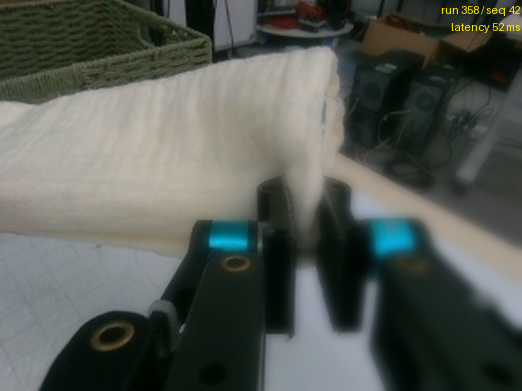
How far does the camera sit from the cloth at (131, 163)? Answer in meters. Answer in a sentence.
The camera's distance to the cloth at (131, 163) comes out to 0.15 meters.
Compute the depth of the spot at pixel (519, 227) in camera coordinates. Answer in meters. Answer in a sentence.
The depth at the spot at pixel (519, 227) is 1.36 meters.
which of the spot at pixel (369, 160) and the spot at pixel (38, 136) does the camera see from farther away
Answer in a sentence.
Between the spot at pixel (369, 160) and the spot at pixel (38, 136), the one lying at greater depth is the spot at pixel (369, 160).
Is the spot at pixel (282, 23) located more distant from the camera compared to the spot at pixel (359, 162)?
Yes.
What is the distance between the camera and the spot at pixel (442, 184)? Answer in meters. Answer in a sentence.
In camera coordinates, the spot at pixel (442, 184) has a depth of 1.52 meters.
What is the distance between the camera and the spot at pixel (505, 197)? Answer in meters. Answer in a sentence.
The range from the camera to the spot at pixel (505, 197) is 1.48 meters.
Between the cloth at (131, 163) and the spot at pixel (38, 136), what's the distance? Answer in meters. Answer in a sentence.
The Euclidean distance from the cloth at (131, 163) to the spot at pixel (38, 136) measures 0.05 meters.
